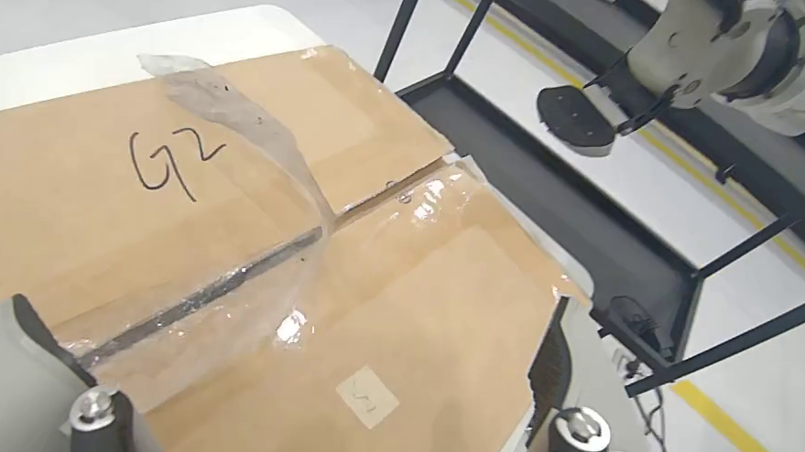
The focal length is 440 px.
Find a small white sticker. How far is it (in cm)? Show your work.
Position in the image: (366, 399)
Opposite edges: (349, 376), (385, 417)
Size in pixels = sqrt((385 - 349)^2 + (417 - 376)^2) = 55 px
Physical size ≈ 2.1 cm
Distance from the camera = focal length * physical size / size in pixels = 440 * 2.1 / 55 = 16.8 cm
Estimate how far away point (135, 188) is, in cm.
17.9
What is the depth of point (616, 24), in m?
0.650
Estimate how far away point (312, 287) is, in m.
0.185
